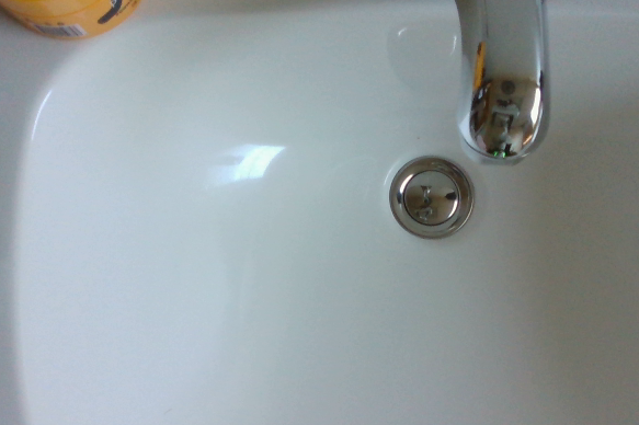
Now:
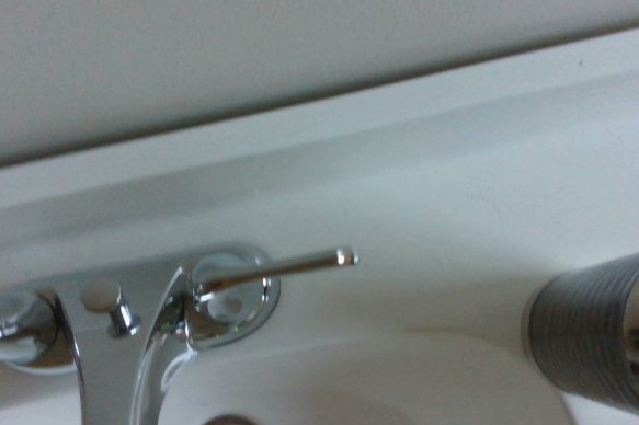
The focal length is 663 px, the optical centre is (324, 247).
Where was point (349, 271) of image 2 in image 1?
out of view
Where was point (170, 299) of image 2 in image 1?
out of view
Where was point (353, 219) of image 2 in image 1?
out of view
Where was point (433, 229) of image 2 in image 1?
out of view
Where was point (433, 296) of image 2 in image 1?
out of view
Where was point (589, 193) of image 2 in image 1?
out of view
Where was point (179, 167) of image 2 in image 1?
out of view
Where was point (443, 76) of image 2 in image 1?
out of view
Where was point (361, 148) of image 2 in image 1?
out of view
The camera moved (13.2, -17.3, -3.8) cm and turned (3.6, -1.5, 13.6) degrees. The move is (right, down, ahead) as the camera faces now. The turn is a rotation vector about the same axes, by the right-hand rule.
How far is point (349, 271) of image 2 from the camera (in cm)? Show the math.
Same point in image 1: out of view, so can't triangulate
Depth ≈ 32.3 cm
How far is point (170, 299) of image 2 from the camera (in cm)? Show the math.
Same point in image 1: out of view, so can't triangulate
Depth ≈ 29.7 cm
